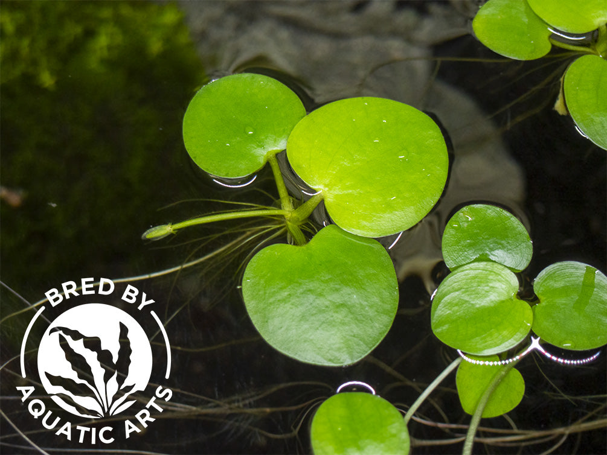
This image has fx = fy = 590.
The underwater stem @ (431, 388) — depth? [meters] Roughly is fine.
0.10 meters
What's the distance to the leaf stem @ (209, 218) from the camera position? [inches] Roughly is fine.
4 inches
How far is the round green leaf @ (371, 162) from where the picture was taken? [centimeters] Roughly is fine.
10 centimeters
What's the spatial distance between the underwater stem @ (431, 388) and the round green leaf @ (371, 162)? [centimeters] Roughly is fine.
4 centimeters
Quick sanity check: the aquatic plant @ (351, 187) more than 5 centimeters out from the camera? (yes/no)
yes
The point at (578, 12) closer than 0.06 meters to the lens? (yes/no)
no
